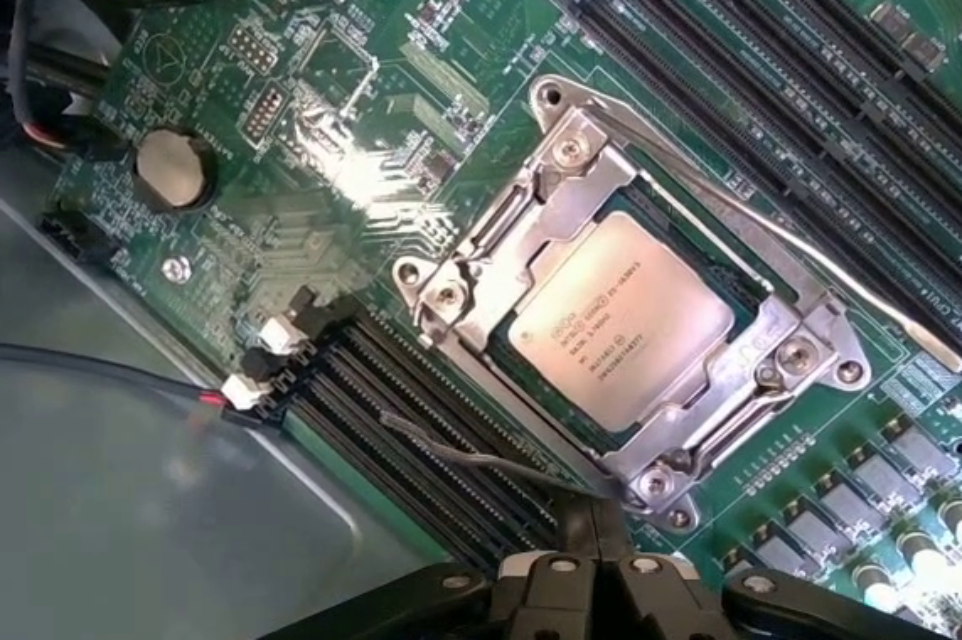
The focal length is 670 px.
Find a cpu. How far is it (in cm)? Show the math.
Position in the image: (619, 322)
Edge pixels: (564, 397), (683, 260)
Apparent size = √((683 - 564)² + (397 - 260)²) = 181 px
True size ≈ 4.4 cm
Depth = focal length · true size / apparent size = 670 · 4.4 / 181 = 16.3 cm
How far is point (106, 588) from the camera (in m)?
0.13
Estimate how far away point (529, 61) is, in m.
0.15
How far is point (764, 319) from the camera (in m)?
0.15
